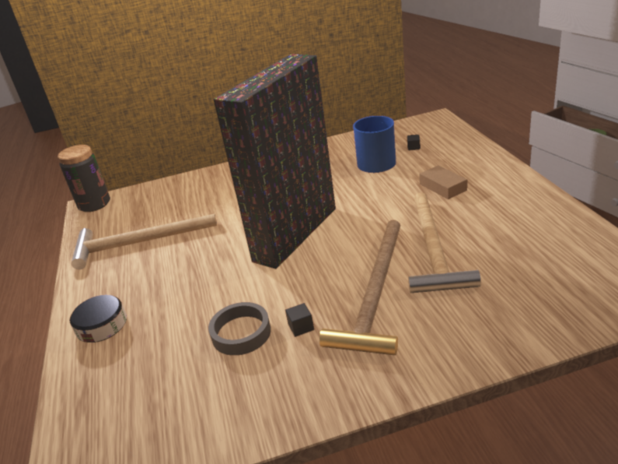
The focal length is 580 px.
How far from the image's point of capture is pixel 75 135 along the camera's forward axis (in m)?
1.579

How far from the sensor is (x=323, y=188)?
3.665 ft

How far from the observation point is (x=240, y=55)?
5.229ft

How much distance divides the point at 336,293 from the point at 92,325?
39.1cm

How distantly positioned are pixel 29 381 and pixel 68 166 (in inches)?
33.05

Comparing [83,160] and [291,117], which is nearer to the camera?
[291,117]

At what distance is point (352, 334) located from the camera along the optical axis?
83.4 cm

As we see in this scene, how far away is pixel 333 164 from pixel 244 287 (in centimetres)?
45.3

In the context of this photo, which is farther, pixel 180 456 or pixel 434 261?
pixel 434 261

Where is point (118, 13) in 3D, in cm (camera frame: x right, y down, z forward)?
(-47.8, -54.7, 145.8)

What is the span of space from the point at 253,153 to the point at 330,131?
905 millimetres

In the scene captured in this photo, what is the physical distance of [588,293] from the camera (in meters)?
0.876

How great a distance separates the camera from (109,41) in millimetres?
1485

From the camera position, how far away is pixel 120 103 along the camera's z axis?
5.149 ft

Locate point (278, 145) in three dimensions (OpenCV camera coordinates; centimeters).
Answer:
(-5.0, -14.4, 96.3)

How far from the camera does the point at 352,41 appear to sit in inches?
65.40

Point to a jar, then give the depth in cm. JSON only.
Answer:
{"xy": [84, 178], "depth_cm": 125.9}

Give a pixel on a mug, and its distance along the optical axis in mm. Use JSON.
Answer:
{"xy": [375, 144], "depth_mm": 1242}

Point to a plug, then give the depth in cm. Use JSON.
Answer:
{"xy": [413, 142], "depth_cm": 133.5}

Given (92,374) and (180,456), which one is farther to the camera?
(92,374)
